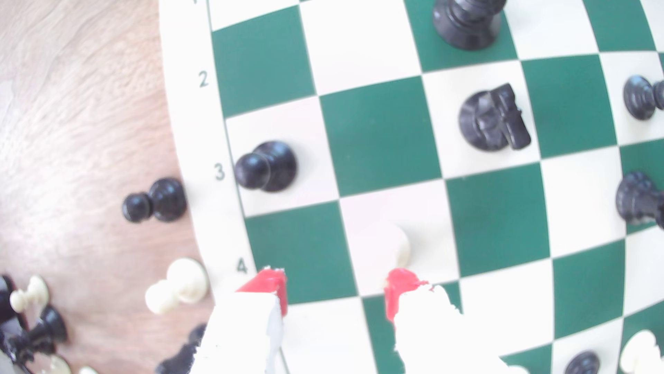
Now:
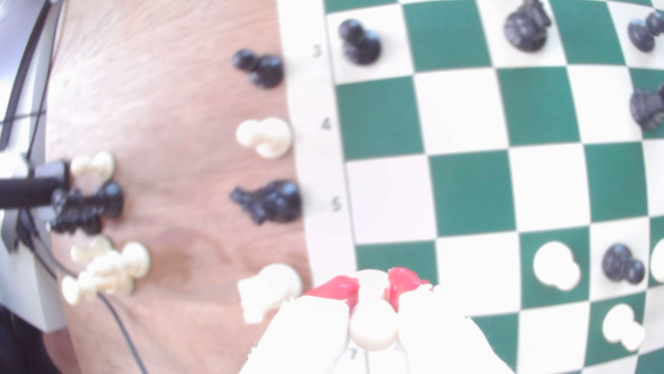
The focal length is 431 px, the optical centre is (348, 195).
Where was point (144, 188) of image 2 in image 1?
[79, 317]
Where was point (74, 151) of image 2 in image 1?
[11, 268]
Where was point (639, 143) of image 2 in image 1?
[622, 242]
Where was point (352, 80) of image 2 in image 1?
[265, 211]
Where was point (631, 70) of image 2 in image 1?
[623, 148]
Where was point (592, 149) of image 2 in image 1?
[563, 261]
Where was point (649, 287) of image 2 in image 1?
out of view
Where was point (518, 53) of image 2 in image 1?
[477, 153]
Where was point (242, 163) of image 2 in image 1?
hidden
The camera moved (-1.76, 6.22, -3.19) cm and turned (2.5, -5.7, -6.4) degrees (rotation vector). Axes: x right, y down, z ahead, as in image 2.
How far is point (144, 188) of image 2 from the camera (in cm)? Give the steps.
Same point in image 1: (79, 317)
Lens distortion: too large to triangulate
Estimated depth ≈ 22.0 cm
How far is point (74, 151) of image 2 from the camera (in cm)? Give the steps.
Same point in image 1: (11, 268)
Lens distortion: too large to triangulate
Estimated depth ≈ 23.6 cm
